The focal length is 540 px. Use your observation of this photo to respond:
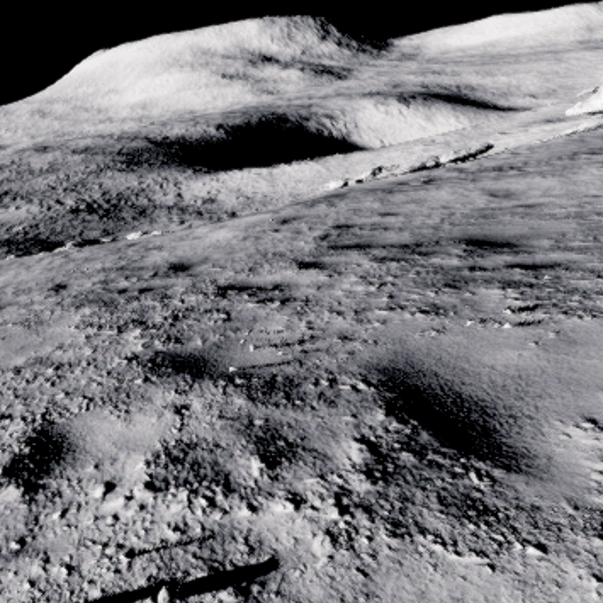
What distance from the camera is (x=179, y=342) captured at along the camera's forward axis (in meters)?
4.15

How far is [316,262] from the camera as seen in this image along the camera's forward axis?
6.50 metres

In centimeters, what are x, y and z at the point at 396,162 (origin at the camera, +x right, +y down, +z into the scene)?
(812, -1243, 4887)

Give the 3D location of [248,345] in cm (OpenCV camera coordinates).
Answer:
(-39, 30, 382)

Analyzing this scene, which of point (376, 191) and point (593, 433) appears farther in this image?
point (376, 191)

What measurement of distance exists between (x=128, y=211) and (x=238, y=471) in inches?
2122

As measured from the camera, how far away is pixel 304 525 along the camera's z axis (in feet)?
6.32

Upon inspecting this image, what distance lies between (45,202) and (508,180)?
59.0 m

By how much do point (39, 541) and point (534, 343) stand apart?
2.60m

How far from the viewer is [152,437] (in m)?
2.69

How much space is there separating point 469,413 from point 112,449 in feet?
5.48

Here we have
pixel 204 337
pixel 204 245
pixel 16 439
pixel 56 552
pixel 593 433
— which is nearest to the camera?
pixel 56 552

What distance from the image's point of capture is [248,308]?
4.84 meters

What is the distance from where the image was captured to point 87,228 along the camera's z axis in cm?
4501

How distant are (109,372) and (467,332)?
237cm

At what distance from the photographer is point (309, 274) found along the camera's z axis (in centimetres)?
586

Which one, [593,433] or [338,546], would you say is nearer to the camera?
[338,546]

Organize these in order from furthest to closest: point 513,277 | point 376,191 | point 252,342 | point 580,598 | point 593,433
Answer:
point 376,191 → point 513,277 → point 252,342 → point 593,433 → point 580,598

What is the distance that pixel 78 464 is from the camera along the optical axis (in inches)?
99.4

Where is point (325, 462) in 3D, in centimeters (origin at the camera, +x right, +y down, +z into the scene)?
(8, 65, 228)

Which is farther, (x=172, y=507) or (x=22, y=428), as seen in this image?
(x=22, y=428)

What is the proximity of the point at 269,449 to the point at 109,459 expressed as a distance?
2.56 ft

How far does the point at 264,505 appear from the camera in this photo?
6.76ft
